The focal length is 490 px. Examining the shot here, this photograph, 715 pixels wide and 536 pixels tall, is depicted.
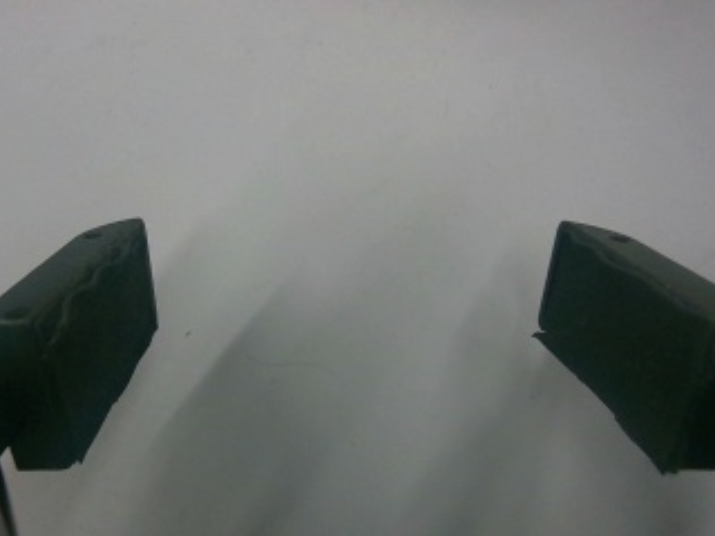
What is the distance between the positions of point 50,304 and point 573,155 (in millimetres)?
131

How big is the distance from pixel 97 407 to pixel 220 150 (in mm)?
93

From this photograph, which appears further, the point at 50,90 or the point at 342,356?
the point at 50,90

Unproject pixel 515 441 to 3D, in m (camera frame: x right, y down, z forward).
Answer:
(0.032, 0.036, 0.103)

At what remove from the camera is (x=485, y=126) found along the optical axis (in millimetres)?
144

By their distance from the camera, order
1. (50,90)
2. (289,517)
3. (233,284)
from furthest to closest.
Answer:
(50,90) → (233,284) → (289,517)

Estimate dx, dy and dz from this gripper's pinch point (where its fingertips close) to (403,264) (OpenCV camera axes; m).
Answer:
(0.016, 0.004, 0.015)

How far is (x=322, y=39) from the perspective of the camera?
165 millimetres

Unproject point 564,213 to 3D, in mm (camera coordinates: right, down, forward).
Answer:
(53, -14, 129)

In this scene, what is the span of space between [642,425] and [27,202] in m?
0.160

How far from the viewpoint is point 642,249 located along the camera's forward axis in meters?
0.087

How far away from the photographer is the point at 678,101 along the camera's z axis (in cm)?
14.6

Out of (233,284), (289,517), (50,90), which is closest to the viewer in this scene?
(289,517)

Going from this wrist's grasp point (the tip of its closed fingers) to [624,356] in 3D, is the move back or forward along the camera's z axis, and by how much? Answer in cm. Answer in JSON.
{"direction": "back", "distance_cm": 2.4}

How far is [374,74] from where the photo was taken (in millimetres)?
156

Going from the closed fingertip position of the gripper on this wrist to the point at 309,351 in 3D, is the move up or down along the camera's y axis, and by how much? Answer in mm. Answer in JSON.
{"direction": "down", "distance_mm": 24}

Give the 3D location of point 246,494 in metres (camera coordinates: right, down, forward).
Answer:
(-0.023, 0.047, 0.098)

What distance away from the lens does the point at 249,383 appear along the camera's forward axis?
10.9 cm

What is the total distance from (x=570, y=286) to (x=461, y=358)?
0.029 m

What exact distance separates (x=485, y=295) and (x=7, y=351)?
0.096m

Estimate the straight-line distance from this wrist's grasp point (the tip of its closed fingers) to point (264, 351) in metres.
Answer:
0.030

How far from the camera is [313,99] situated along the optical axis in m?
0.152

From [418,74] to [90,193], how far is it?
0.351 ft

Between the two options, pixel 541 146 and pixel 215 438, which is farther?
pixel 541 146

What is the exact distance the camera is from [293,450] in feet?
0.336

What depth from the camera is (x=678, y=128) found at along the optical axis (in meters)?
0.141

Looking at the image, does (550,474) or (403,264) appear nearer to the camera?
(550,474)
